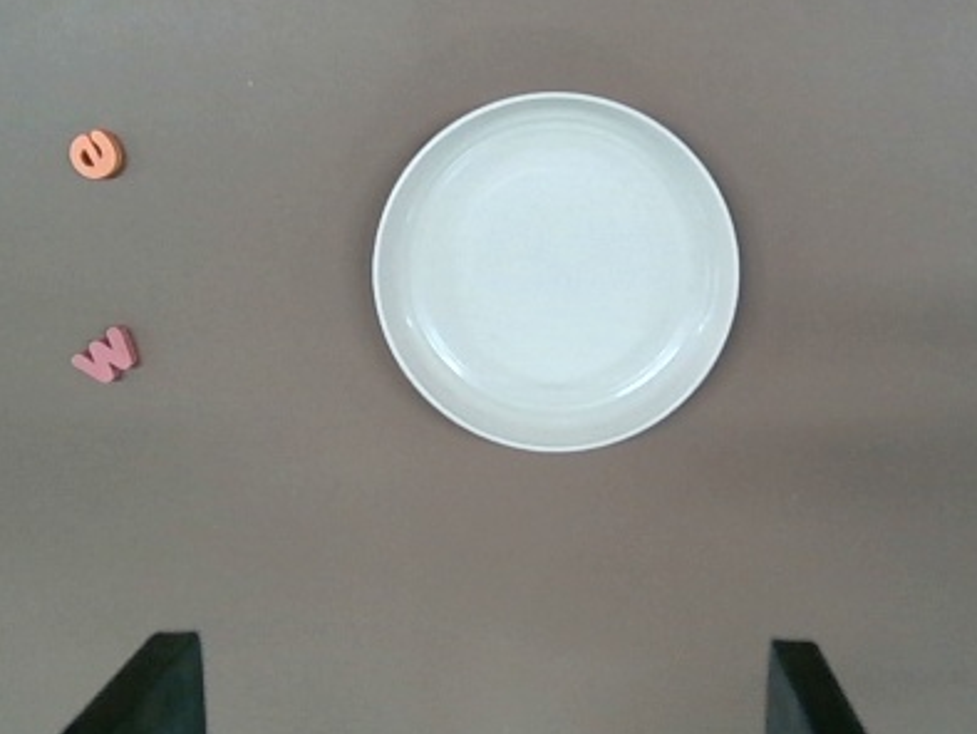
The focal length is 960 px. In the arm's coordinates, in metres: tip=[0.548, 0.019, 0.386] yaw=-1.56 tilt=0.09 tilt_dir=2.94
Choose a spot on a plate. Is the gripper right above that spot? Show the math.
Plate: pixel (559, 244)
Spot straight below the gripper: (542, 280)
Gap right in the picture ≈ 0.009 m
Gap up in the picture ≈ 0.021 m
Picture right, in the arm's axes = (cos(yaw), sin(yaw)) = (cos(-1.56), sin(-1.56)) = (0.011, -1.000)
Picture up, in the arm's axes = (-sin(yaw), cos(yaw)) = (1.000, 0.011)
Move = gap right × picture right + gap up × picture up = 0.009 × (0.011, -1.000) + 0.021 × (1.000, 0.011) = (0.021, -0.009) m
Goal = tip + move = (0.548, 0.019) + (0.021, -0.009) = (0.569, 0.010) m
Distance to move = √(0.021² + (-0.009)²) = 0.023 m
Lined up (within 0.02 m)? 0.023 ≥ 0.02, so no
